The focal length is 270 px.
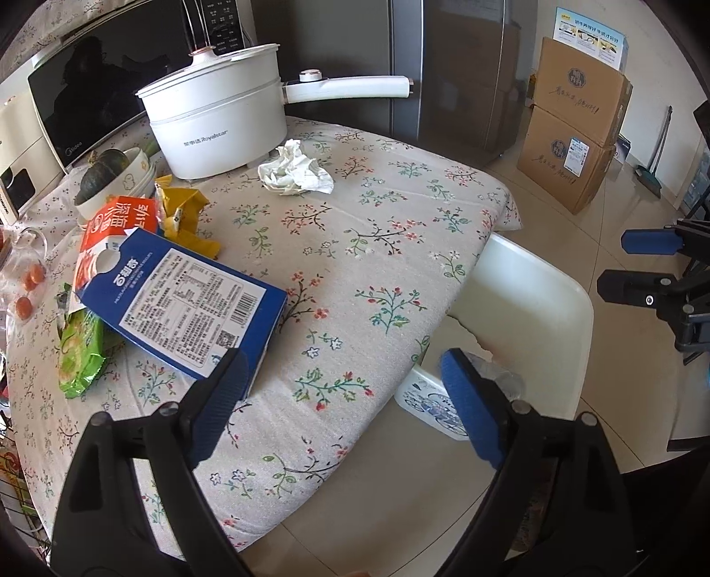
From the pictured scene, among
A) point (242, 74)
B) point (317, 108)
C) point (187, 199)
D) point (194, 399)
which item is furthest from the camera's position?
point (317, 108)

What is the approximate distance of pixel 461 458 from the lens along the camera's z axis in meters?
0.38

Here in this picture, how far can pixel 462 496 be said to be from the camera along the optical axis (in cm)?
33.3

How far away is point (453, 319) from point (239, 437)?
41.0 cm

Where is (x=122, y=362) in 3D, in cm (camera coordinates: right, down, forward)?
(-21.7, 8.2, 19.4)

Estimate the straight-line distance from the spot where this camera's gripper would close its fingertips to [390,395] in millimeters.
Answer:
78

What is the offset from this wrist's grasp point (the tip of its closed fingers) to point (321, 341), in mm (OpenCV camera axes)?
(-17, 12, 72)

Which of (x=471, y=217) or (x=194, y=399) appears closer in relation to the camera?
(x=194, y=399)

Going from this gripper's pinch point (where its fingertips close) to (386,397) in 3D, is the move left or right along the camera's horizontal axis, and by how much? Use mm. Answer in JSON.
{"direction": "right", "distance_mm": 30}

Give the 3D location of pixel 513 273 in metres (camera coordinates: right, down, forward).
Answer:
(0.239, -0.009, 0.332)

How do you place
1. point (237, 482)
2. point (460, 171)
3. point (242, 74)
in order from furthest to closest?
point (460, 171) > point (242, 74) > point (237, 482)

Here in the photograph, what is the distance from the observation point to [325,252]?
0.26 meters

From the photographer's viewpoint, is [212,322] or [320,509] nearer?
[212,322]

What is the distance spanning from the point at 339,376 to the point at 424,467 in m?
0.35

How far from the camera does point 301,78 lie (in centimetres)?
33.2

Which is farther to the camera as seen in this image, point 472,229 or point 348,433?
point 472,229

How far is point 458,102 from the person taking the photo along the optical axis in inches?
19.00

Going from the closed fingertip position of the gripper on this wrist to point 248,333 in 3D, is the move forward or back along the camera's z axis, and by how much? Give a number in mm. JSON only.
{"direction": "forward", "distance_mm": 49}

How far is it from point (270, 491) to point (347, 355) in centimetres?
11.6

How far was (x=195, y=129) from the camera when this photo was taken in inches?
11.15

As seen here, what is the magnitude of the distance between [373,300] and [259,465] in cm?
15.4

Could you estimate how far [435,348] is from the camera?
449mm

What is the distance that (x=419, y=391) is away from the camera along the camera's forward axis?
299 mm

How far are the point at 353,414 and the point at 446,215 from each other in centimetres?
22.1

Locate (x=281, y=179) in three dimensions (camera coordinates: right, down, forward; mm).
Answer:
(-69, -111, 287)

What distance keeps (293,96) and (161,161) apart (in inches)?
11.42

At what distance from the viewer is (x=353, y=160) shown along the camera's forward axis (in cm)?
36.1
